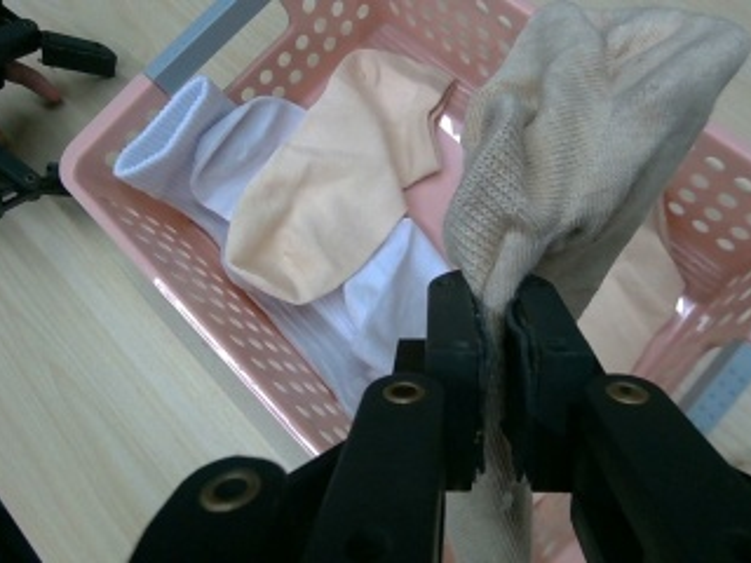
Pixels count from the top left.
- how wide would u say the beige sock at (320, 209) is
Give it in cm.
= 7.6
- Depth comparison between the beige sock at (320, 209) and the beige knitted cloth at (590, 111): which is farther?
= beige sock
